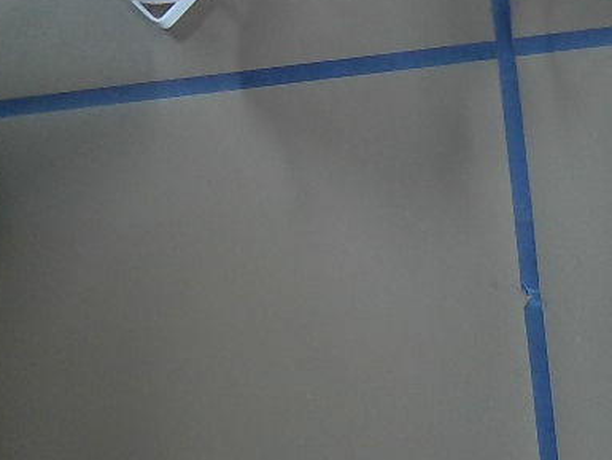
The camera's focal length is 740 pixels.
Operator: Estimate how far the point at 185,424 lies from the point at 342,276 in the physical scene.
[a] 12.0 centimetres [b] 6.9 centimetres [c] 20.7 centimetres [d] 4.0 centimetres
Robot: a
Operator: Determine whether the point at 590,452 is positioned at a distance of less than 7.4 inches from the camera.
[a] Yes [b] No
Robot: b
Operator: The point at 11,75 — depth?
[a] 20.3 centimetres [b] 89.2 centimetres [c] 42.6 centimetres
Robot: c
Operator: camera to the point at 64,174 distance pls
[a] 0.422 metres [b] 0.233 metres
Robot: a
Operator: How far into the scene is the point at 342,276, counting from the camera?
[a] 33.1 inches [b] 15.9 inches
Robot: b
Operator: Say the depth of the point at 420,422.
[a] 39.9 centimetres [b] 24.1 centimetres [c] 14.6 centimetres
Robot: a
